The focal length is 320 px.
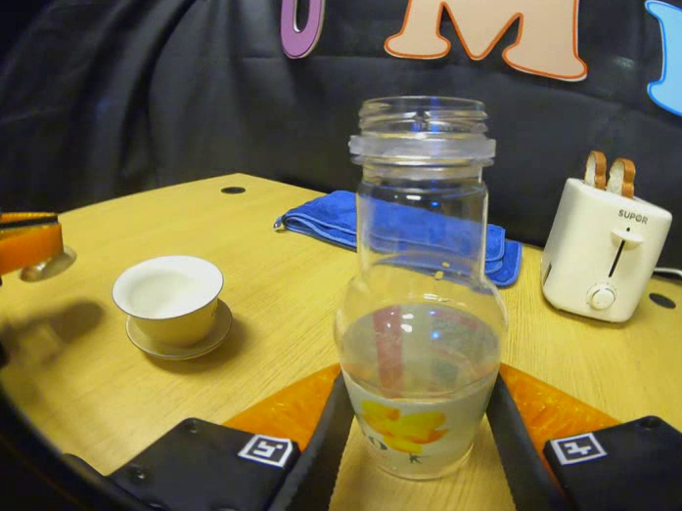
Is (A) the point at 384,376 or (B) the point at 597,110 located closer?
(A) the point at 384,376

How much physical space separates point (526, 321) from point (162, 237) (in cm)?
47.8

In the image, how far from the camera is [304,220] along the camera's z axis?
46.0 centimetres

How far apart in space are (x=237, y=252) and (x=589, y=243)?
15.82 inches

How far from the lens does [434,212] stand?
0.08 meters

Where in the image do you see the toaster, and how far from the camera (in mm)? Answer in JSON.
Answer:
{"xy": [608, 263], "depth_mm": 218}

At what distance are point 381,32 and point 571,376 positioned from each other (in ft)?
2.13

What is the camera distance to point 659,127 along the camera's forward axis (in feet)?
0.80

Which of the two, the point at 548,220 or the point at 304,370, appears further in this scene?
the point at 548,220

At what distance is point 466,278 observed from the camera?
8.5 centimetres

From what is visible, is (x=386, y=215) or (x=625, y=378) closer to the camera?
(x=386, y=215)

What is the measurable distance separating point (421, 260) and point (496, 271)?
0.31m

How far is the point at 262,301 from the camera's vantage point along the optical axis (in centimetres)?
28.8

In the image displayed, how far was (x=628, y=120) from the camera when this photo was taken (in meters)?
0.28

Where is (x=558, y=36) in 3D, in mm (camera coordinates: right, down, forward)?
(310, -395, 277)

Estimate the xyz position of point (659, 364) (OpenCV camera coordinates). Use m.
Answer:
(0.289, 0.137, 0.161)

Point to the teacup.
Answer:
(168, 297)

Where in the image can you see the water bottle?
(424, 292)

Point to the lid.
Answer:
(37,273)

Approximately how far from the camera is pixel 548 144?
14.65 inches

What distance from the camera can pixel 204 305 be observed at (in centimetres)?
19.5
